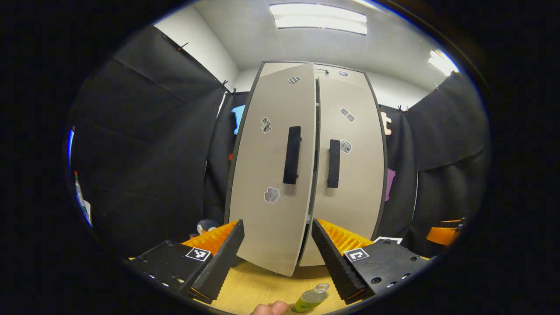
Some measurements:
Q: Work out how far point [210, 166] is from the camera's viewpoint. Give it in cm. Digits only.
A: 98.2
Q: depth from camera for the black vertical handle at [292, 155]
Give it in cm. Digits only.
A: 37.1
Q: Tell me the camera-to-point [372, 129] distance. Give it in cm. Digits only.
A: 40.5
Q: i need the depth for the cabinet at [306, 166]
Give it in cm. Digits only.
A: 36.1
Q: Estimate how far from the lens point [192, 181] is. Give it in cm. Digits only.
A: 80.8
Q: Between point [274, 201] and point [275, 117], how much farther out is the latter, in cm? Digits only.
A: 6.2
